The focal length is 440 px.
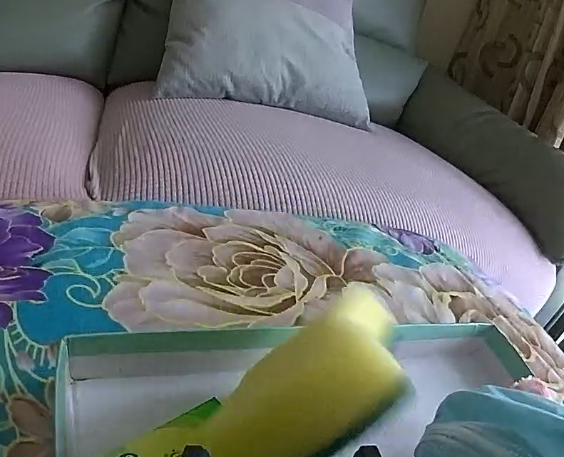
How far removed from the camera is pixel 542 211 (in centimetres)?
77.0

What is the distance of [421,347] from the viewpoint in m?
0.276

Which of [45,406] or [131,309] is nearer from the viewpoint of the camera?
[45,406]

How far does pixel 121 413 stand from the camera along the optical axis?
0.596 feet

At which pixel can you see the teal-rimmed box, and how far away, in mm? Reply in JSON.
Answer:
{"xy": [62, 426], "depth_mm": 144}

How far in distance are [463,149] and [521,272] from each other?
0.385 meters

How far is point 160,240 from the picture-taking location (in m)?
0.322

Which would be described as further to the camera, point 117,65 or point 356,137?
point 117,65

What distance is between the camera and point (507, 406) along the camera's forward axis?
0.139m

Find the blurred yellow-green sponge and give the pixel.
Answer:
[314, 398]

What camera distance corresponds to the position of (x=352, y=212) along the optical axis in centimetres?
49.4

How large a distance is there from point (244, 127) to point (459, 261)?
0.345 metres

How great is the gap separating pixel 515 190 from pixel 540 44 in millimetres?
595

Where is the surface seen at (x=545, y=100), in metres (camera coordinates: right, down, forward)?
(0.737, -0.418, 1.066)

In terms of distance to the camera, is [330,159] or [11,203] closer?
[11,203]

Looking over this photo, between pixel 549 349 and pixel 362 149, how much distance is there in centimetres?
43.4

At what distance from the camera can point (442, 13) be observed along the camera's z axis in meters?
1.419

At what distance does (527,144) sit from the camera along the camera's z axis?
892 millimetres

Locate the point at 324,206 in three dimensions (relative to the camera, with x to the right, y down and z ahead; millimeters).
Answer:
(47, -25, 483)
